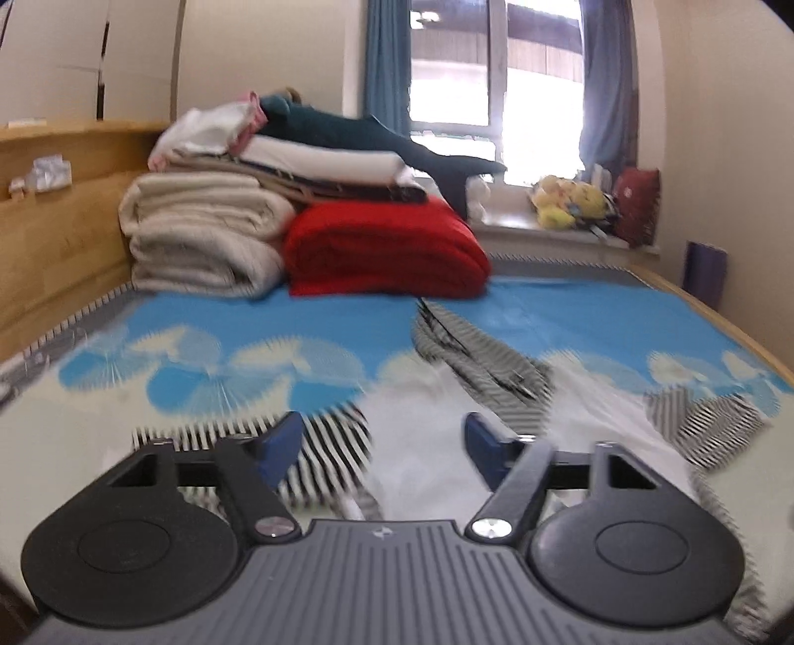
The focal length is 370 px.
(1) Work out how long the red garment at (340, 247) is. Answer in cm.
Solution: approx. 53.1 cm
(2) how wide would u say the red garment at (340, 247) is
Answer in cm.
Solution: approx. 24.6 cm
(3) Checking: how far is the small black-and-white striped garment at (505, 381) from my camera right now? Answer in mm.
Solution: approx. 610 mm
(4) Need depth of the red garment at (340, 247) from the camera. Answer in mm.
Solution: approx. 937 mm
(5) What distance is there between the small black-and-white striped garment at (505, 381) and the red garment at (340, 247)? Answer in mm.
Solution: approx. 557 mm
